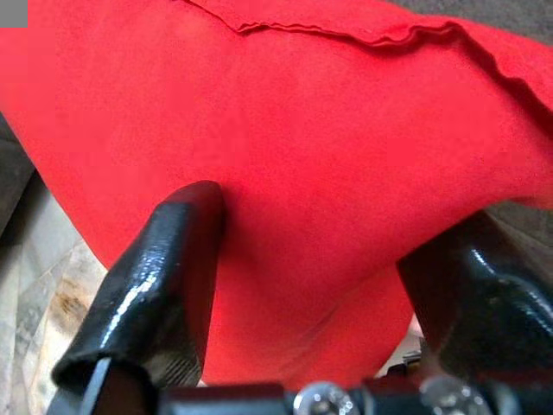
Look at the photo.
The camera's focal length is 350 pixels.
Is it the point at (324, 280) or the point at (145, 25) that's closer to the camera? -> point at (324, 280)
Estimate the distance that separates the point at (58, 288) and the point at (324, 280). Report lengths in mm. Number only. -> 949
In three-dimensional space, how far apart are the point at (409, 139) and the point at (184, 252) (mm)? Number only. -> 46
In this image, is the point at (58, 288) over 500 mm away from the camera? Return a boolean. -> True
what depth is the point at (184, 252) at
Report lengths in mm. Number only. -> 61
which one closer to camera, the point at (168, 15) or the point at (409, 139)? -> point at (409, 139)
